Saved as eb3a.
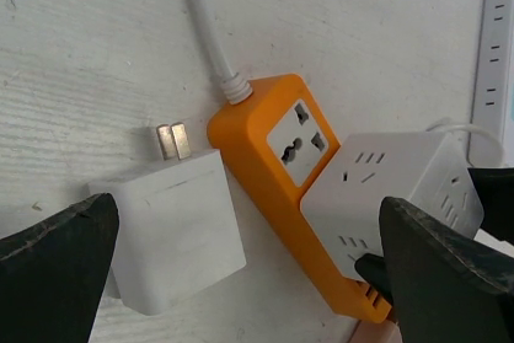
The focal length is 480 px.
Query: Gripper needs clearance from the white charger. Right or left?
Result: Left.
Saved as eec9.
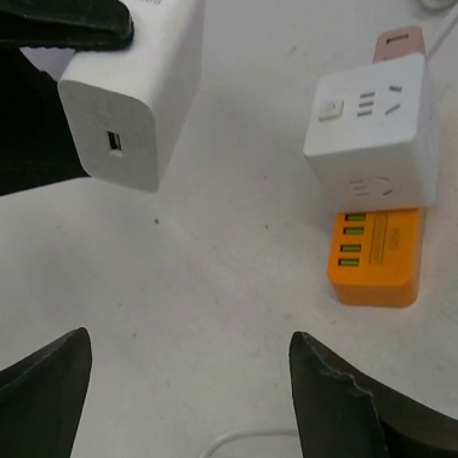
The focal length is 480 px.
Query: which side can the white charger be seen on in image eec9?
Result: Left.
